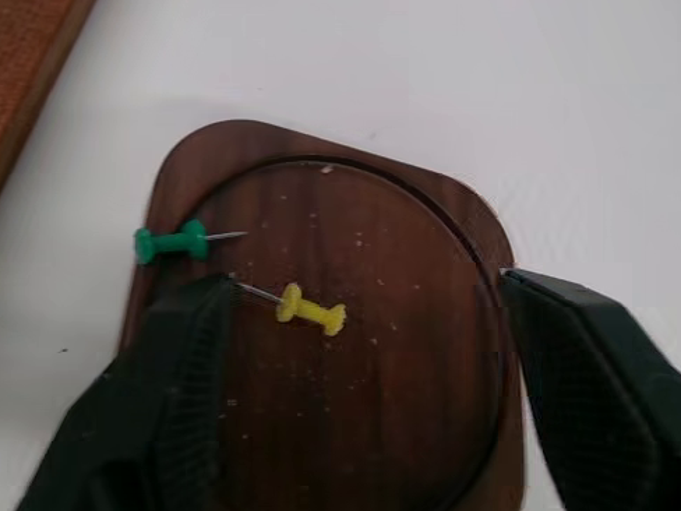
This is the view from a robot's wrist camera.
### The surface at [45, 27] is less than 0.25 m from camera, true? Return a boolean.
true

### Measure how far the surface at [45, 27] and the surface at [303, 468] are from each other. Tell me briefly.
approx 0.104 m

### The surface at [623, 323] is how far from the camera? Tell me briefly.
0.078 m from the camera.

